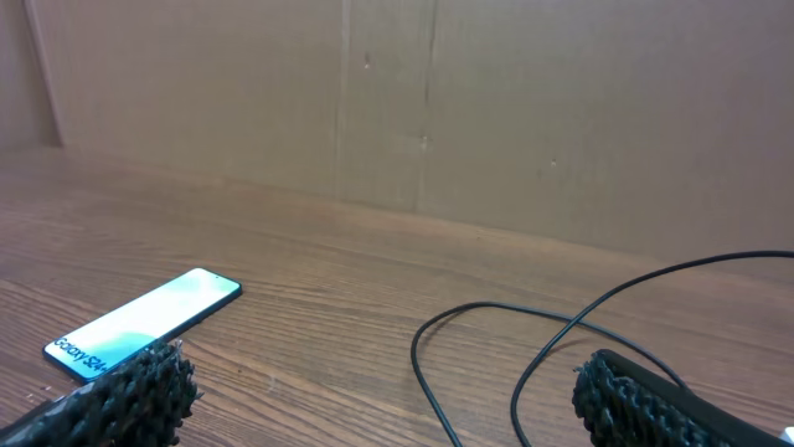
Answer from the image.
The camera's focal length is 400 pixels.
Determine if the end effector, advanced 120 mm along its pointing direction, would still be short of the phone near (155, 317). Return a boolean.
true
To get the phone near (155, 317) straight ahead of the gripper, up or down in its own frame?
down
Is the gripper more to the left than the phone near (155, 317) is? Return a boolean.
false
